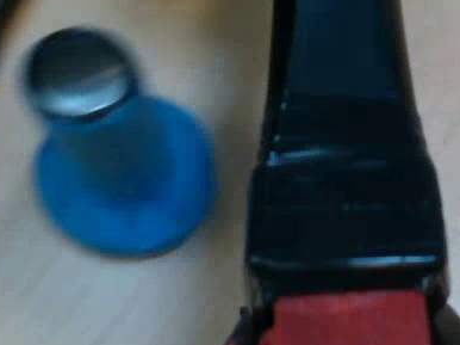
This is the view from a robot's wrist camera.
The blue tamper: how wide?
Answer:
1.9 inches
